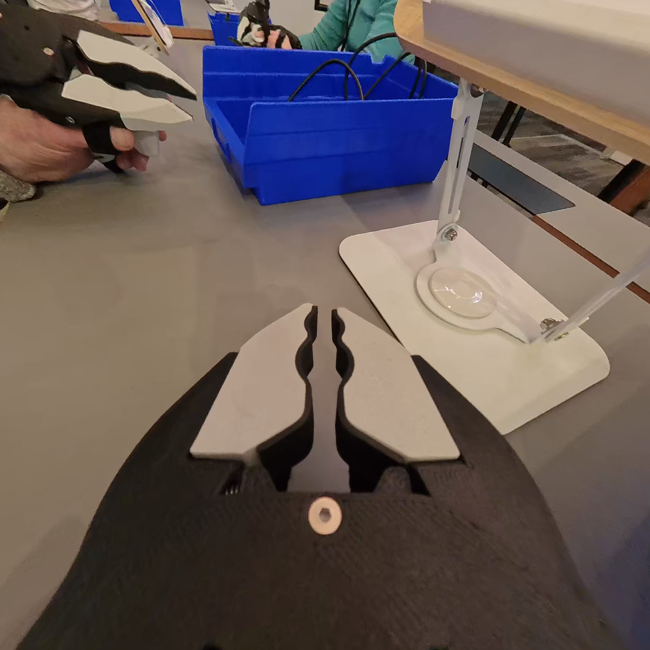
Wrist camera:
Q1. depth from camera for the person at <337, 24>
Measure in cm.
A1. Roughly 102.1 cm.

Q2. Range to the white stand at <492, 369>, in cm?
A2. Roughly 21.4 cm.

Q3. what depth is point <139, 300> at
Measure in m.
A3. Roughly 0.223 m.

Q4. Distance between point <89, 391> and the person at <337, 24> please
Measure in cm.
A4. Roughly 145.4 cm.

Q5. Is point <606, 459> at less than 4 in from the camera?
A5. No.

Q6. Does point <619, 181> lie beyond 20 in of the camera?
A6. Yes.

